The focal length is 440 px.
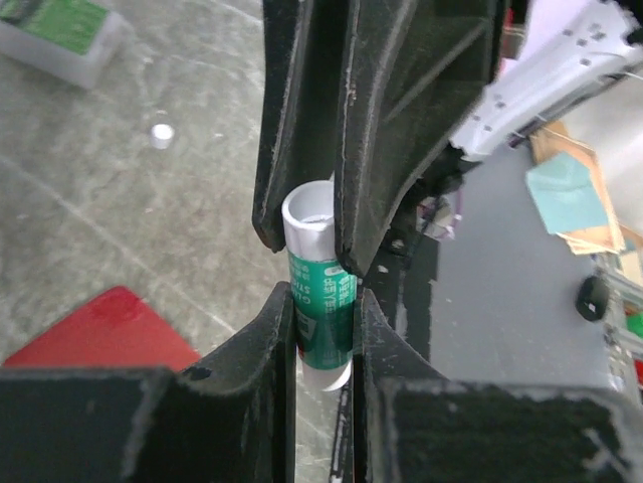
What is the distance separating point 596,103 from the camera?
0.948 meters

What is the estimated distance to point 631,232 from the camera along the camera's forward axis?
1.439 meters

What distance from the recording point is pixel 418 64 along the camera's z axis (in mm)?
113

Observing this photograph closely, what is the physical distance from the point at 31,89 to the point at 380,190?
493 millimetres

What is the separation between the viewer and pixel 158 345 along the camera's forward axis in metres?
0.411

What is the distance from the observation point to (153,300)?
0.434 metres

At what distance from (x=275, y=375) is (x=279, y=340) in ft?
0.067

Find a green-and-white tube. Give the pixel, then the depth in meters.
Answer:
(323, 282), 0.112 meters

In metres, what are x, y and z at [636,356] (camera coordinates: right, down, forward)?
(0.575, 0.210, 0.747)

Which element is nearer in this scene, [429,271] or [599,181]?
[429,271]

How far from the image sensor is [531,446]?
0.097 feet

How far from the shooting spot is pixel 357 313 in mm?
118

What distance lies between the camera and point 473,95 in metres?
0.132

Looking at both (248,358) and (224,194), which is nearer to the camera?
(248,358)

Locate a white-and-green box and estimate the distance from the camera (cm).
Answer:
(50, 35), 44.6 cm

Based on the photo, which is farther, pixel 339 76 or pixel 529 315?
pixel 529 315

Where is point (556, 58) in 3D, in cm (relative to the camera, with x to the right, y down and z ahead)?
(23.2, -18.0, 41.3)

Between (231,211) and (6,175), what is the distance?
211mm

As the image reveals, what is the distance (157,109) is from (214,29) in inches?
6.66
